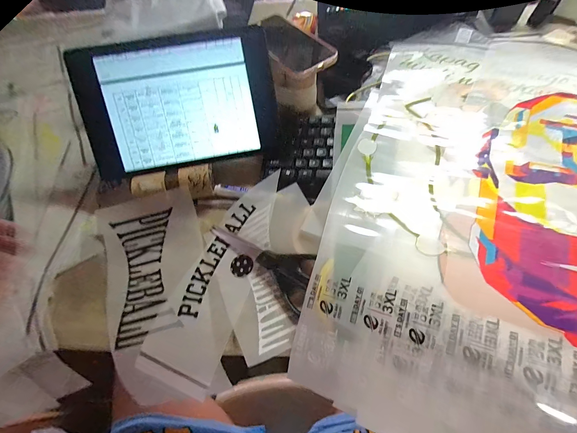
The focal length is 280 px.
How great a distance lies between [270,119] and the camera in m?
0.404

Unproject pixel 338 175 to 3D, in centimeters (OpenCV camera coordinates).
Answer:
(6.7, -5.6, 38.3)

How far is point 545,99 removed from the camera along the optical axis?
1.342ft

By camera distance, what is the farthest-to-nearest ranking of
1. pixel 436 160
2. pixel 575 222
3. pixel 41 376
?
pixel 41 376, pixel 436 160, pixel 575 222

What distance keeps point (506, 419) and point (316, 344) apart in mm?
174

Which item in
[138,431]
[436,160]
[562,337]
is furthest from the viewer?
[138,431]

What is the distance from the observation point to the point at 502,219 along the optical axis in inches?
12.24

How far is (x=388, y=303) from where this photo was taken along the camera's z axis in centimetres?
28.4

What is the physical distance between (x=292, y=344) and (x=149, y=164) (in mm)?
296

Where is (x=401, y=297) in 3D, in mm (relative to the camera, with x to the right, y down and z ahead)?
(112, 81, 283)

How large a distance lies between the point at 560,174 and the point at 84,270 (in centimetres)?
59.8

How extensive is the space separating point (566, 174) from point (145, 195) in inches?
20.50

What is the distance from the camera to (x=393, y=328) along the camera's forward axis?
27.7cm

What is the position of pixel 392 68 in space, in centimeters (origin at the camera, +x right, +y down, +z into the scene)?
(16.3, -23.1, 44.4)

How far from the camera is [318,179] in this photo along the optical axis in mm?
386

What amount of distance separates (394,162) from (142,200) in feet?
1.116

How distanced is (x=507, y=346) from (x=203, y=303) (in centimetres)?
30.4

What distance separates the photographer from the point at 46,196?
415 millimetres

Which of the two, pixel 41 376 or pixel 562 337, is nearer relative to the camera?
pixel 562 337

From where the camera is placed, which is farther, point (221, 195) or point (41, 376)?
point (41, 376)

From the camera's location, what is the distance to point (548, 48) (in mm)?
467

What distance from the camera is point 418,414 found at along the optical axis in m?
0.281

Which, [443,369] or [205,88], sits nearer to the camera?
[443,369]
